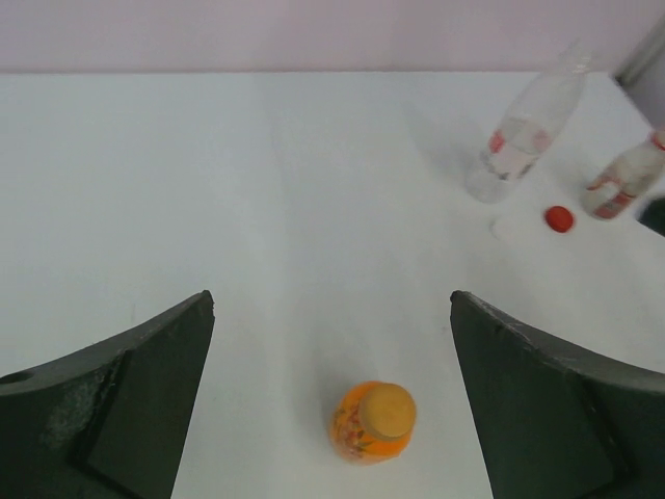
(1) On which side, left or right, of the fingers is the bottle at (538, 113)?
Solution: right
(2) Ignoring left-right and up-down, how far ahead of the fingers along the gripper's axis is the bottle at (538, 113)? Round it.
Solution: 32 cm
